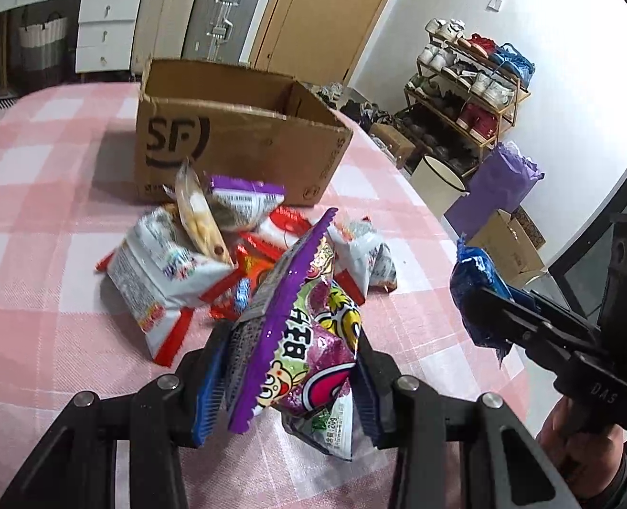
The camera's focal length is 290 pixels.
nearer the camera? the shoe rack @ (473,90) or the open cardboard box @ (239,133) the open cardboard box
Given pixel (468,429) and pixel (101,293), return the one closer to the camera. pixel (468,429)
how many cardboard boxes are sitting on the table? There is one cardboard box on the table.
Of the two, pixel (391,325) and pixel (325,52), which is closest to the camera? pixel (391,325)
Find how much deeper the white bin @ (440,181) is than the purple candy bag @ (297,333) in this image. ~1.403 meters
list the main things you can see snack packets, cardboard boxes, checked tablecloth, shoe rack with shoes, door, white drawers, purple bag, grippers, a hand
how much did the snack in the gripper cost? Can't tell the price from the photo.
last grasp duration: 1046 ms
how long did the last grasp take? 1046 ms
